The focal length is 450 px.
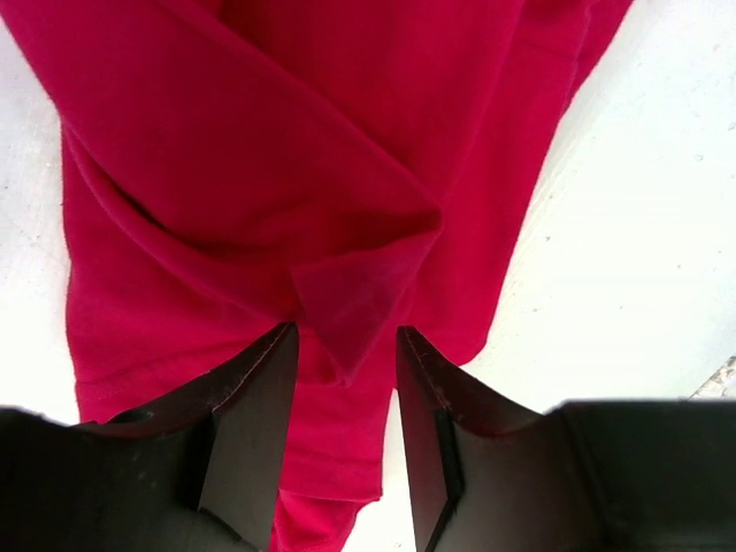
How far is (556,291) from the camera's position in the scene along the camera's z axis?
219 millimetres

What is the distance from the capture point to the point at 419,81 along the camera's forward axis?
135 millimetres

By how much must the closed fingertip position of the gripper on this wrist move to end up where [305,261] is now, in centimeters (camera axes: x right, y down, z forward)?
(-1.4, -2.4, 0.3)

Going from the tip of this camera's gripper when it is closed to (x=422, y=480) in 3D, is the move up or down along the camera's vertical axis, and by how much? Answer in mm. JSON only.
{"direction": "down", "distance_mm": 22}

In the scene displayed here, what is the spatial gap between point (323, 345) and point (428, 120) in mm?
83

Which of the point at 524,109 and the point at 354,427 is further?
the point at 354,427

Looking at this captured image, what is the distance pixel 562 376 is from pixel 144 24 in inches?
9.85

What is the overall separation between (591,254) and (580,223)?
2.1cm

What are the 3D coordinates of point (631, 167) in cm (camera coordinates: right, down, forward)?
(11.6, -5.0, 19.2)

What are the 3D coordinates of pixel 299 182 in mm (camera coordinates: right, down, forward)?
(-20, -32, 141)

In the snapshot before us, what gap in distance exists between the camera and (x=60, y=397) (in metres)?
0.179

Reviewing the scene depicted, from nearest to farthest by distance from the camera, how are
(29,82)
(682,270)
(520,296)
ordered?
(29,82)
(520,296)
(682,270)

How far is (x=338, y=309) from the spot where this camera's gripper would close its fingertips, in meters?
0.011

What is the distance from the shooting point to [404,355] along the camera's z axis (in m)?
0.119

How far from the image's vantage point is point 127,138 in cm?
12.3

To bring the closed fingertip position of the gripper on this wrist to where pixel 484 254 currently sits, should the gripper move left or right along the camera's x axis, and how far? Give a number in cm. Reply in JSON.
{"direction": "right", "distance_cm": 5.4}

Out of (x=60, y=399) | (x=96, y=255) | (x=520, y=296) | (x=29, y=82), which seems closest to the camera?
(x=29, y=82)

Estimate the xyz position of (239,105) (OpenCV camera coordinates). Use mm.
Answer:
(-35, -50, 126)

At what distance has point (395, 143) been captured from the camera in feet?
0.467

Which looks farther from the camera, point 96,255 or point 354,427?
point 354,427

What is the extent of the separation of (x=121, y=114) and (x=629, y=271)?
22.9cm

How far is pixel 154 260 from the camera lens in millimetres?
149

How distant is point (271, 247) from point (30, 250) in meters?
0.080

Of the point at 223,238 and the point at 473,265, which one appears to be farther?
the point at 473,265

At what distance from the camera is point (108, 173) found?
12.8cm

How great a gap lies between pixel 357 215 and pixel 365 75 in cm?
4.3

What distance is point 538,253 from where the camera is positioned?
203 millimetres
